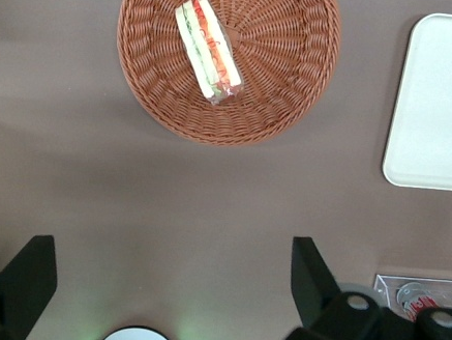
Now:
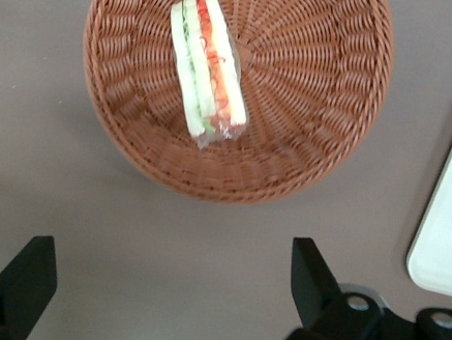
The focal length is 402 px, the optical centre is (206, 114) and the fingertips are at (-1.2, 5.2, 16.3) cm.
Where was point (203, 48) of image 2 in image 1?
[203, 37]
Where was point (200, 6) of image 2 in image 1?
[195, 7]
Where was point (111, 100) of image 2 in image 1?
[144, 85]
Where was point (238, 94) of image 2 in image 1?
[232, 65]
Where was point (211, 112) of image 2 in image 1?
[216, 80]
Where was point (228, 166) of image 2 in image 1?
[236, 118]
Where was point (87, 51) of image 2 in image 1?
[121, 53]
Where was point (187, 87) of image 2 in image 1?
[197, 66]
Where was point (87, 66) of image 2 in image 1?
[123, 64]
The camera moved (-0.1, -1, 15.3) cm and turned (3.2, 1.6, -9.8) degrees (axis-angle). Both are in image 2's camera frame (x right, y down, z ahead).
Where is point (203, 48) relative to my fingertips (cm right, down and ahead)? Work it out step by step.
In image 1: (203, 37)
Lens distortion: small
Without the rotation = (203, 37) rotated by (-3.2, -1.6, 9.8) degrees = (203, 60)
Shift in y = 60 - 48 = 12 px
Pixels from centre = 60 - 114 = -54 px
Depth = (focal length * move down - pixels from centre * move ahead) / shift = (402 * (-1) - (-54) * 15.3) / 12 = (-402 - (-826.2)) / 12 = 424.2 / 12 = 35.4 cm
Right of the camera = (x - centre x) * depth / focal length = (203 - 206) * 35.4 / 402 = -0.3 cm
Down from the camera = (y - centre y) * depth / focal length = (48 - 114) * 35.4 / 402 = -5.8 cm
Offset = (right, down, depth) - fingertips = (-0.3, -5.8, 35.4) - (-1.2, 5.2, 16.3) = (0.9, -11.0, 19.1) cm
If I closed now, would that point be between the fingertips? no
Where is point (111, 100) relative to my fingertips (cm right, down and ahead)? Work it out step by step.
In image 1: (144, 85)
Lens distortion: small
Without the rotation = (144, 85) rotated by (-3.2, -1.6, 9.8) degrees = (137, 96)
Shift in x = 137 - 111 = 26 px
Pixels from centre = 137 - 206 = -69 px
Depth = (focal length * move right - pixels from centre * move ahead) / shift = (402 * (-0.1) - (-69) * 15.3) / 26 = (-40.2 - (-1055.7)) / 26 = 1015.5 / 26 = 39.1 cm
Right of the camera = (x - centre x) * depth / focal length = (111 - 206) * 39.1 / 402 = -9.2 cm
Down from the camera = (y - centre y) * depth / focal length = (100 - 114) * 39.1 / 402 = -1.4 cm
Offset = (right, down, depth) - fingertips = (-9.2, -1.4, 39.1) - (-1.2, 5.2, 16.3) = (-8.0, -6.6, 22.8) cm
If I closed now, would that point be between the fingertips? no
